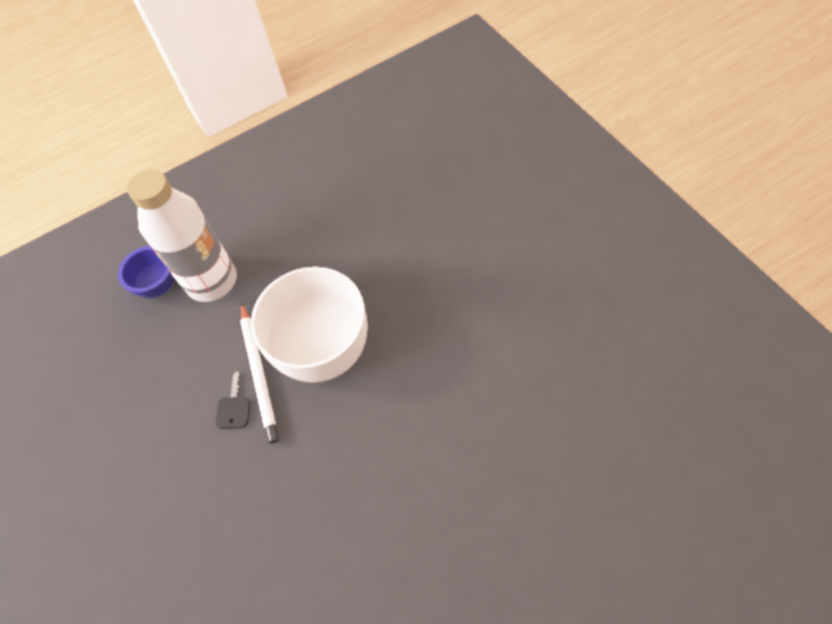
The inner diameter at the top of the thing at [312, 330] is 91 millimetres.
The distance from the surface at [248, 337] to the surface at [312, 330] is 57 millimetres.
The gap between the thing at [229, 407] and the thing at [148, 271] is 113 millimetres.
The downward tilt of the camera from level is 61°.
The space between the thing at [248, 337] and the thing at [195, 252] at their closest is 22 millimetres.
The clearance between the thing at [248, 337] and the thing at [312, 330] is 9 millimetres.
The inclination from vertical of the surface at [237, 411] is 90°.
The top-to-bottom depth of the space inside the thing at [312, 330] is 34 millimetres.
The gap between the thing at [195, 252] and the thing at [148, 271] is 4 millimetres.
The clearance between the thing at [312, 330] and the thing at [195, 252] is 56 millimetres.
